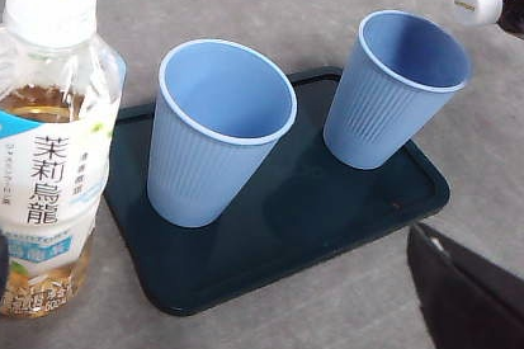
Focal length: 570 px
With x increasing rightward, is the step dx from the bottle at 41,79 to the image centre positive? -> yes
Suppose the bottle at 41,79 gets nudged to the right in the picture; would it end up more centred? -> yes
